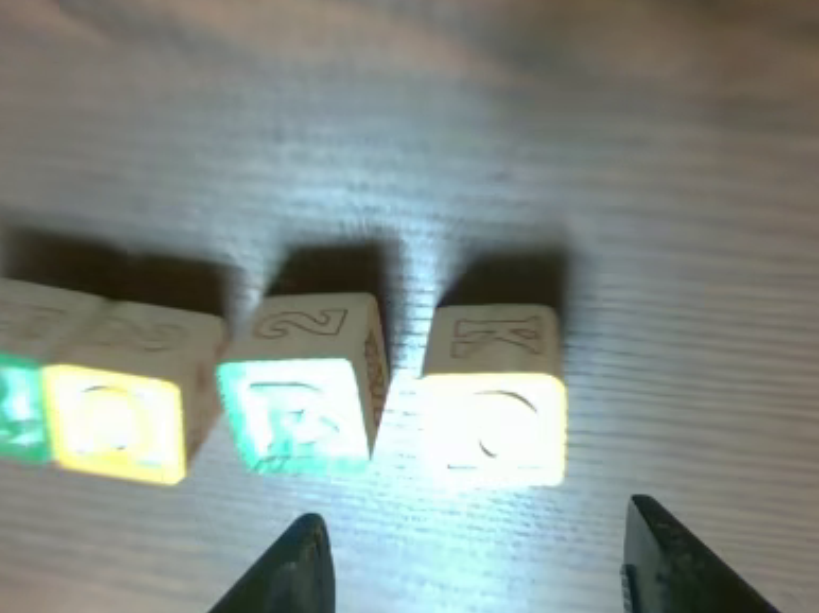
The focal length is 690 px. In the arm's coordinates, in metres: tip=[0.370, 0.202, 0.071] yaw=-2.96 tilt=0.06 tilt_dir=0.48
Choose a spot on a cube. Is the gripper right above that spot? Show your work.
Cube: pixel (493, 387)
Spot straight below the gripper: (477, 365)
Gap right in the image ≈ 0.003 m
Gap up in the image ≈ -0.004 m
Image right, in the arm's axes = (cos(yaw), sin(yaw)) = (cos(-2.96), sin(-2.96)) = (-0.984, -0.181)
Image up, in the arm's axes = (-sin(yaw), cos(yaw)) = (0.181, -0.984)
Move = gap right × image right + gap up × image up = 0.003 × (-0.984, -0.181) + (-0.004) × (0.181, -0.984) = (-0.004, 0.003) m
Goal = tip + move = (0.370, 0.202) + (-0.004, 0.003) = (0.366, 0.205) m
Length of the move = √((-0.004)² + 0.003²) = 0.005 m
Lined up (within 0.02 m)? 0.005 < 0.02, so yes
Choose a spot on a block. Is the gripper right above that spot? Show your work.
Block: pixel (304, 368)
Spot straight below the gripper: (477, 365)
Gap right in the image ≈ -0.036 m
Gap up in the image ≈ -0.001 m
Image right, in the arm's axes = (cos(yaw), sin(yaw)) = (cos(-2.96), sin(-2.96)) = (-0.984, -0.181)
Image up, in the arm's axes = (-sin(yaw), cos(yaw)) = (0.181, -0.984)
Move = gap right × image right + gap up × image up = -0.036 × (-0.984, -0.181) + (-0.001) × (0.181, -0.984) = (0.035, 0.007) m
Goal = tip + move = (0.370, 0.202) + (0.035, 0.007) = (0.405, 0.209) m
Length of the move = √(0.035² + 0.007²) = 0.036 m
Lined up (within 0.02 m)? 0.036 ≥ 0.02, so no
